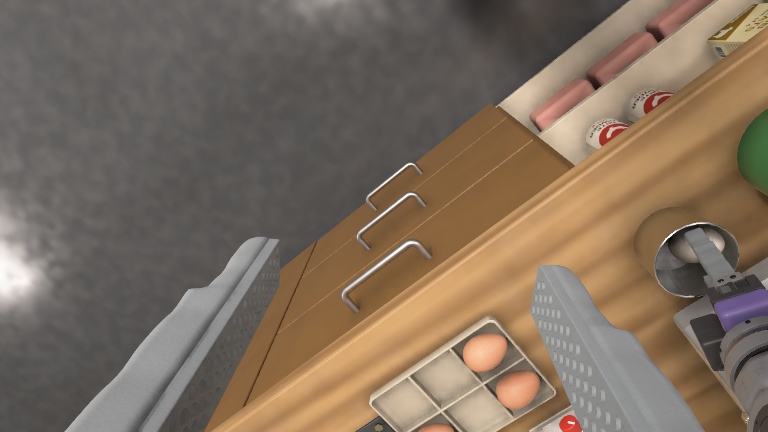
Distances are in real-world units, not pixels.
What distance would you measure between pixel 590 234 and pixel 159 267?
4.582ft

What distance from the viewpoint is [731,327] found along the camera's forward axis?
16.20 inches

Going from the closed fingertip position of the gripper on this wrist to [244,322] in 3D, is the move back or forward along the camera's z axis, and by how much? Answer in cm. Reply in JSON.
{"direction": "back", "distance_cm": 3.7}

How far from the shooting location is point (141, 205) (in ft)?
5.125

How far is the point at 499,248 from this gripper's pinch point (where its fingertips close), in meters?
0.465

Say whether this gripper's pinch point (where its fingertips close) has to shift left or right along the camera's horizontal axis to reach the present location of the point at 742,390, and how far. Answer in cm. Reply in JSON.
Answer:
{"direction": "right", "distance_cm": 24.9}

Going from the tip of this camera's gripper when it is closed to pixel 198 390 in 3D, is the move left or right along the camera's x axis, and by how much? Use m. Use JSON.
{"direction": "left", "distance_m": 0.043}

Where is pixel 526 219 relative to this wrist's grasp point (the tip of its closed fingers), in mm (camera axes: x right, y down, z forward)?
(157, -15, 434)

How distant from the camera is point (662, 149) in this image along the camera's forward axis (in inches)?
22.35

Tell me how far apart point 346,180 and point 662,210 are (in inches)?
40.14

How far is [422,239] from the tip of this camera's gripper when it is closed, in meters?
0.678

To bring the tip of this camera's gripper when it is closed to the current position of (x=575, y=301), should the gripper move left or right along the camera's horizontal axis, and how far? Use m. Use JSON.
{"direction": "right", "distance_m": 0.044}

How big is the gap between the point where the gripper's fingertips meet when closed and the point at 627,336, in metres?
0.067

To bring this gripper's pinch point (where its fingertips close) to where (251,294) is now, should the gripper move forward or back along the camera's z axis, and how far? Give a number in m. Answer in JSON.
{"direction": "back", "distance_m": 0.032}

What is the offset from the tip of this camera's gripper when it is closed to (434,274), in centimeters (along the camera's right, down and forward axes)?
(5.5, 5.3, 47.8)

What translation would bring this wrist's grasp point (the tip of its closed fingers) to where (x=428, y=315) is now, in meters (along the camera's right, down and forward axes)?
(0.048, 0.104, 0.480)

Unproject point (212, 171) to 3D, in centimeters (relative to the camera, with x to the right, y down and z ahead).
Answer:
(-49.9, -12.9, 151.8)

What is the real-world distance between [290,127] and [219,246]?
1.435ft

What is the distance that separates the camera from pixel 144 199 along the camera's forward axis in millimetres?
1556

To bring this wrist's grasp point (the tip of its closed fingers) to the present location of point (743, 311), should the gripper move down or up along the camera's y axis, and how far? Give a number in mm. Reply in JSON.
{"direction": "down", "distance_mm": 55}
